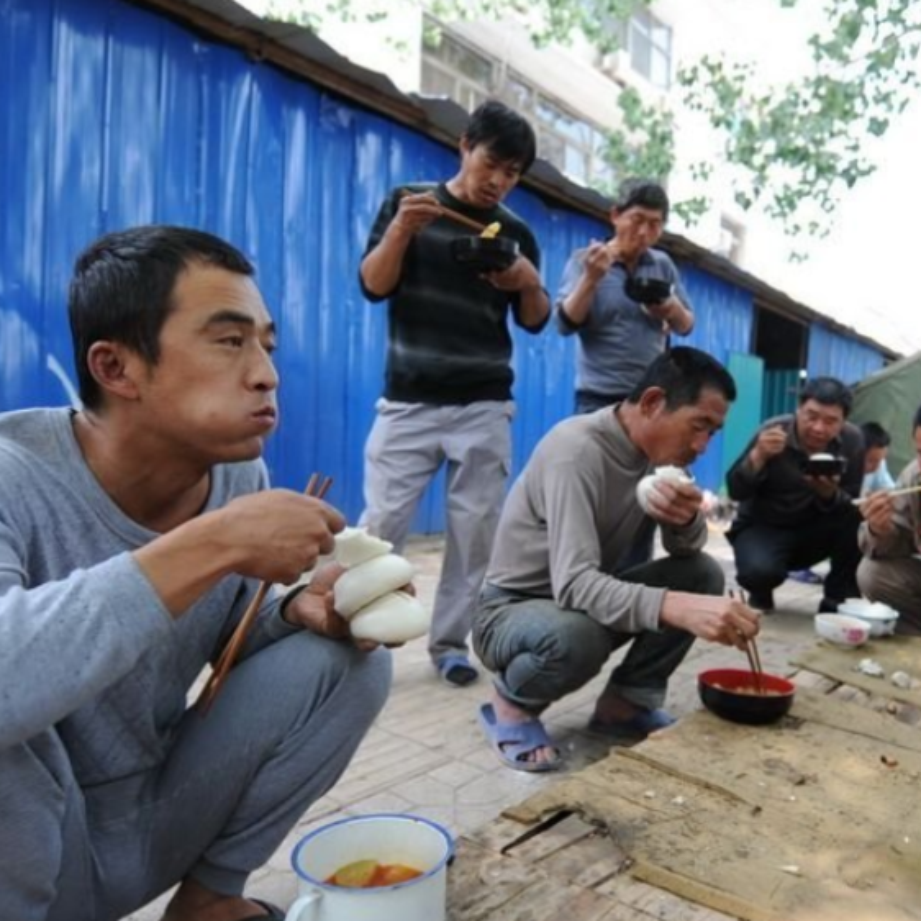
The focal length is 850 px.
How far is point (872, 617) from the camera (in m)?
3.457
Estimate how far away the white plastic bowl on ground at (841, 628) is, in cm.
327.3
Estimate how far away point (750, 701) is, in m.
2.355
